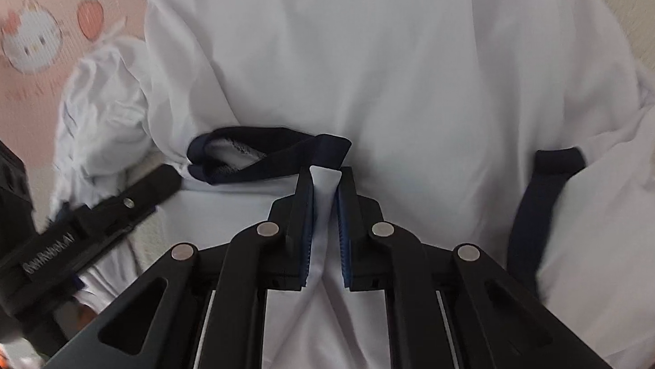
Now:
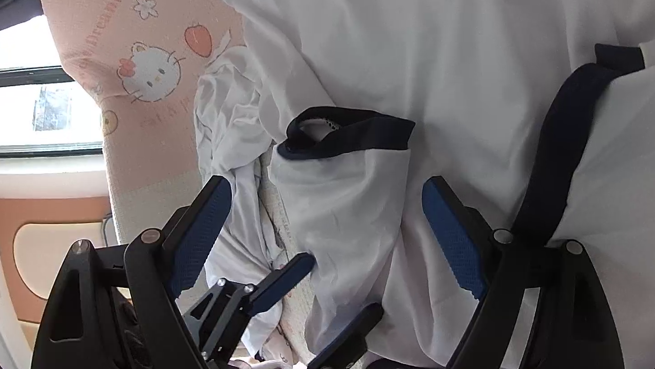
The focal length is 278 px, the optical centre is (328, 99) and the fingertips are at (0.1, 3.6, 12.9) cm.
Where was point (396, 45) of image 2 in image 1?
[335, 77]
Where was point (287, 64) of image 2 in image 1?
[192, 69]
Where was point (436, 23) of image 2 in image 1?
[388, 66]
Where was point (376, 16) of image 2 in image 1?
[318, 44]
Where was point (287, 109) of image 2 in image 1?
[189, 121]
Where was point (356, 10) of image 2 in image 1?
[296, 32]
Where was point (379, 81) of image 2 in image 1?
[302, 110]
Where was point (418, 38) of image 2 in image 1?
[363, 76]
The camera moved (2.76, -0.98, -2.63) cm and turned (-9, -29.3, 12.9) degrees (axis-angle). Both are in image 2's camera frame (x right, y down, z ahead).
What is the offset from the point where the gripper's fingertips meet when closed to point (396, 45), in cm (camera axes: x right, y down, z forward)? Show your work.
Match in image 1: (335, 77)
Lens distortion: small
Corrected for the turn = (335, 77) rotated by (9, 29.3, -12.9) degrees = (483, 5)
Shift in x = 483 - 396 = 87 px
Pixels from centre = 483 - 328 = 155 px
Depth = (focal length · move right - pixels from centre · move ahead) / shift = (278 · 2.76 - 155 · (-2.63)) / 87 = (767.28 - (-407.65)) / 87 = 1174.93 / 87 = 13.5 cm
Right of the camera ≈ 3.5 cm
Down from the camera ≈ -2.8 cm
From the fingertips = (right, down, depth) - fingertips = (3.5, -2.8, 13.5) - (0.1, 3.6, 12.9) = (3.4, -6.4, 0.6) cm
Is that point where the fingertips would close? no
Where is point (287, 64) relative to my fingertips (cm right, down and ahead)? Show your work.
Match in image 1: (192, 69)
Lens distortion: too large to triangulate
Depth by eye ≈ 19.4 cm
Right of the camera = (x - centre x) · depth / focal length = (287 - 328) · 19.4 / 278 = -2.9 cm
Down from the camera = (y - centre y) · depth / focal length = (64 - 99) · 19.4 / 278 = -2.4 cm
From the fingertips = (right, down, depth) - fingertips = (-2.9, -2.4, 19.4) - (0.1, 3.6, 12.9) = (-3.0, -6.0, 6.5) cm
Is that point where the fingertips would close? no
